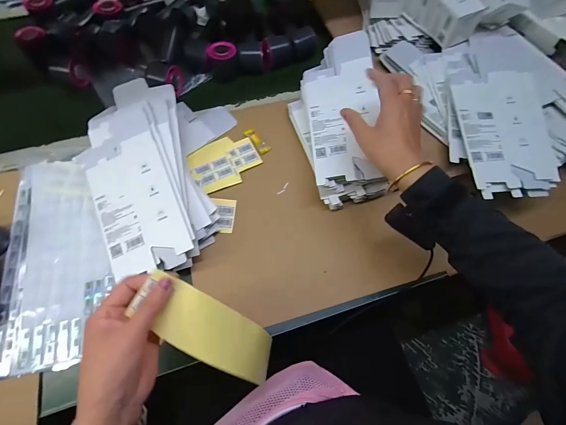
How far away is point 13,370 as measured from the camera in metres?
0.40

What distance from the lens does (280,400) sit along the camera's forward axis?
436mm

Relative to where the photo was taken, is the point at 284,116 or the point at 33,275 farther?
the point at 284,116

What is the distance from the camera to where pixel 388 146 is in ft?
1.25

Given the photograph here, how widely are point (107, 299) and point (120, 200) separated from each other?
0.669ft

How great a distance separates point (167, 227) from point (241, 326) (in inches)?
7.57

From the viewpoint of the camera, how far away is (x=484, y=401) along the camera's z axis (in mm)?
1054

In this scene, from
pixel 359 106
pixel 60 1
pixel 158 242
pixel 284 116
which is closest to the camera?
pixel 158 242

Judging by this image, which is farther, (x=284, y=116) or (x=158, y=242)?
(x=284, y=116)

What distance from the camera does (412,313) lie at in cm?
114.8

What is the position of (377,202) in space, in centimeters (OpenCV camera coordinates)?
(16.3, -1.7, 51.9)

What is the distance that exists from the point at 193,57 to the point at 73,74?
238 mm

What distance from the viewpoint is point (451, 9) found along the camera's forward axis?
554mm

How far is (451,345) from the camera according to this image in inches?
44.42

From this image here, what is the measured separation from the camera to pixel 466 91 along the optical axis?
1.738ft

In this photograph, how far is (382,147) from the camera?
0.39m

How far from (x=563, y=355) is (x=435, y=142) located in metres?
0.38

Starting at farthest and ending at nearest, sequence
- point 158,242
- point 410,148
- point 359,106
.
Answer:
1. point 359,106
2. point 158,242
3. point 410,148

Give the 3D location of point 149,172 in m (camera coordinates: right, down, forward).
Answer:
(-0.210, -0.063, 0.471)

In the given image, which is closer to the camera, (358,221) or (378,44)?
(358,221)

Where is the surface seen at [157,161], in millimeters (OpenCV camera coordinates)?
(-200, -82, 477)

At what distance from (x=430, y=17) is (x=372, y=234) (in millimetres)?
462

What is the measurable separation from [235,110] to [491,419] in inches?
51.01
